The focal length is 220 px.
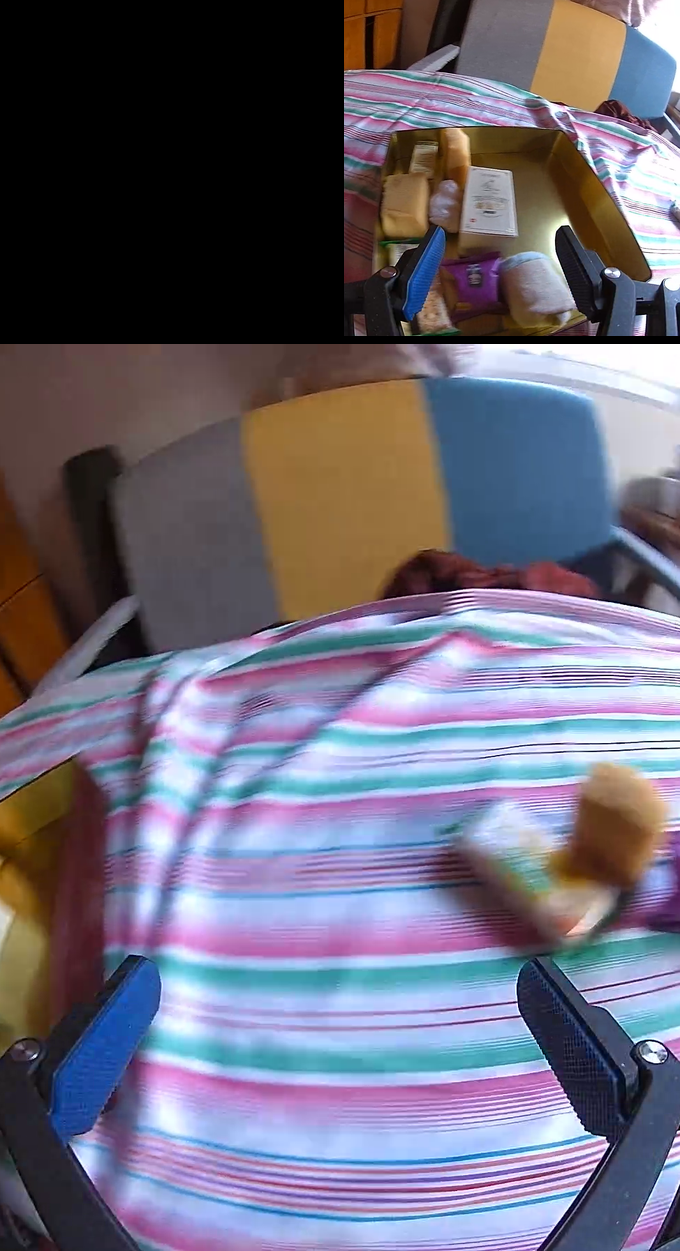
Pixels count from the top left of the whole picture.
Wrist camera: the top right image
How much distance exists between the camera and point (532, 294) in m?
0.158

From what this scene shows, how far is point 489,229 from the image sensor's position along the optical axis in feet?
0.627

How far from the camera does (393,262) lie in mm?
167

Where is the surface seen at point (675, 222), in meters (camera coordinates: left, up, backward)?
(-0.341, -0.110, -0.352)

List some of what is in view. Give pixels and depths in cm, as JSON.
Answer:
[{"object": "rolled towel", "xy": [537, 285], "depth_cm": 16.5}, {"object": "gold box", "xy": [597, 192], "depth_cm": 28.8}, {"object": "white carton", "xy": [490, 203], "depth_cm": 21.6}, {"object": "purple packet", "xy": [474, 282], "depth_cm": 16.6}]

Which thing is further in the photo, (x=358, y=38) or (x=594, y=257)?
(x=358, y=38)

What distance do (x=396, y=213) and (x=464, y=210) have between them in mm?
64

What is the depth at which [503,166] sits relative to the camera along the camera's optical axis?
0.341 meters

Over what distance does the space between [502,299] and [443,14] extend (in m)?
1.174

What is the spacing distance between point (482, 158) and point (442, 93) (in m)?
0.238

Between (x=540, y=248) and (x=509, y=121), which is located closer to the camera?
(x=540, y=248)

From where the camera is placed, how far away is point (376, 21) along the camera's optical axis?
75.8cm

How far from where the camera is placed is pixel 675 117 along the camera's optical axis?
1063 mm

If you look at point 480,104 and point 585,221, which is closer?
point 585,221

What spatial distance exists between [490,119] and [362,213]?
0.980 feet

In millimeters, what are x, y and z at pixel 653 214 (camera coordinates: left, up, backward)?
(-271, -87, -346)

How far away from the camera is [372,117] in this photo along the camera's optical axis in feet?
1.184

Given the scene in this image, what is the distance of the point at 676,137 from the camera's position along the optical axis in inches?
33.79
